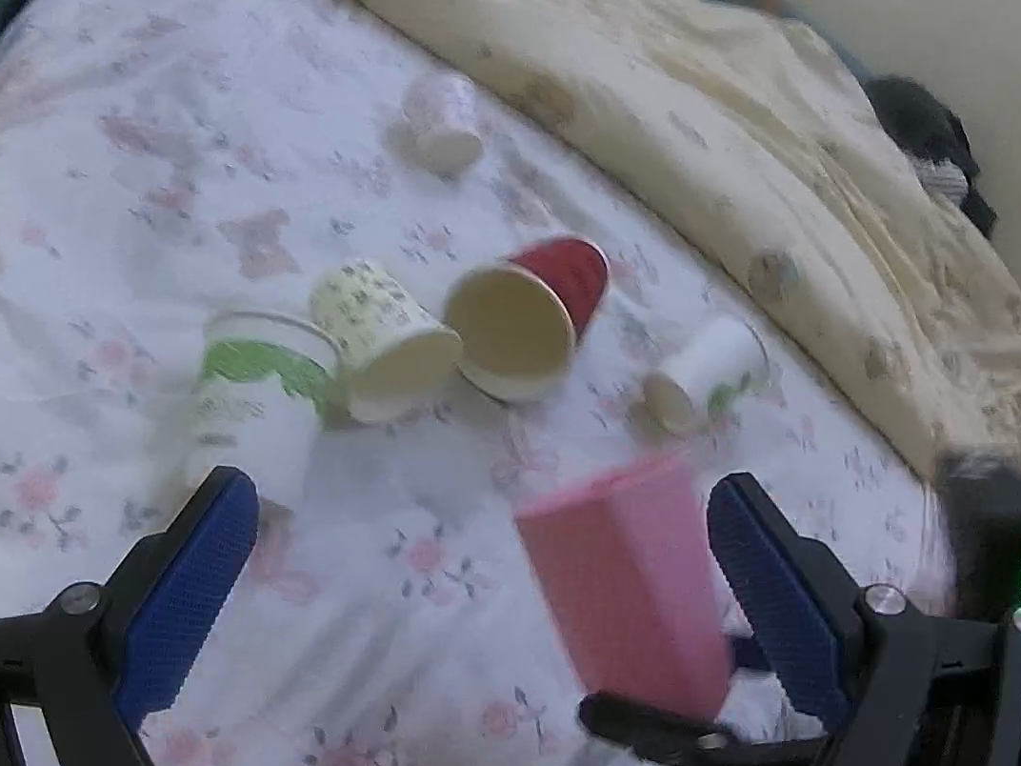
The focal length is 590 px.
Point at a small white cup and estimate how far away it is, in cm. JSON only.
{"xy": [400, 353], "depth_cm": 29.0}
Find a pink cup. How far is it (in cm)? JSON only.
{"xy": [617, 547], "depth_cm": 15.3}
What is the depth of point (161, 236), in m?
0.33
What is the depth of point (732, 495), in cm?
10.4
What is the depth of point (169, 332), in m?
0.30
